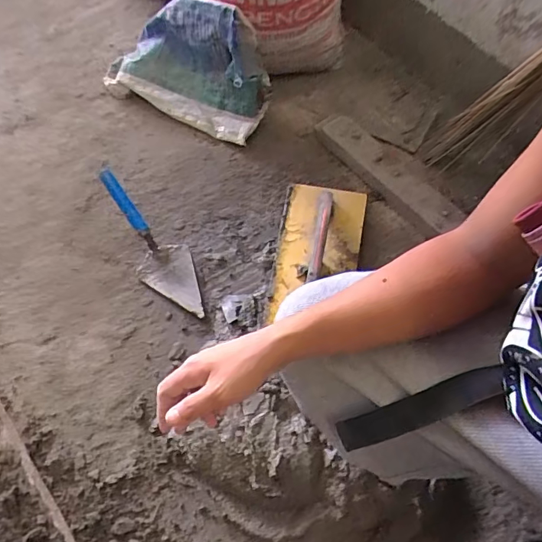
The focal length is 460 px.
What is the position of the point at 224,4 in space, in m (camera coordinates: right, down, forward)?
(-0.090, -0.509, 0.885)

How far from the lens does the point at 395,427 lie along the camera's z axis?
1.464ft

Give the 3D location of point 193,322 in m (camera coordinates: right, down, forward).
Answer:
(-0.137, 0.091, 0.812)

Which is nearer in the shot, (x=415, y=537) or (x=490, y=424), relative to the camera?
(x=490, y=424)

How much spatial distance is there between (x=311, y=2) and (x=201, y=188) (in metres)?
0.42

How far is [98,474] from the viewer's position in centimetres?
69.8

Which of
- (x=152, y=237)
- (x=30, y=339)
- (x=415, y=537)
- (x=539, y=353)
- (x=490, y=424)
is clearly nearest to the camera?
(x=539, y=353)

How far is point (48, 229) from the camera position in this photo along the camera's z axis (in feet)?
2.98

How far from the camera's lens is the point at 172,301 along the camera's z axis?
2.711ft

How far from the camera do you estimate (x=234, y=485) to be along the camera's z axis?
0.67 metres

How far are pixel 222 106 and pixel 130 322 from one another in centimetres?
52.9

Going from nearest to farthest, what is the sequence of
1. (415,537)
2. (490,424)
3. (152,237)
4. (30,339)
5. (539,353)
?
1. (539,353)
2. (490,424)
3. (415,537)
4. (30,339)
5. (152,237)

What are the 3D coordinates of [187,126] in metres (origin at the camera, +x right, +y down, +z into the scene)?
(-0.185, -0.319, 1.019)

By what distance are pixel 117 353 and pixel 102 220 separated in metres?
0.28

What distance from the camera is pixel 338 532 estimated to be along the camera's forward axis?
657mm

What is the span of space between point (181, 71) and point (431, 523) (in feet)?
3.20

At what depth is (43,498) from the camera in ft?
2.14

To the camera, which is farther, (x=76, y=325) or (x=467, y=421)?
(x=76, y=325)

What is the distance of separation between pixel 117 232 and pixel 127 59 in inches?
17.14

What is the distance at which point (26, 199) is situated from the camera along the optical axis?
94.1 centimetres

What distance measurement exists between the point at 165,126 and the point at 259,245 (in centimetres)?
36.4

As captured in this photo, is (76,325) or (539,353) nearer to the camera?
(539,353)

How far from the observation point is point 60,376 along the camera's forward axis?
77.3 centimetres
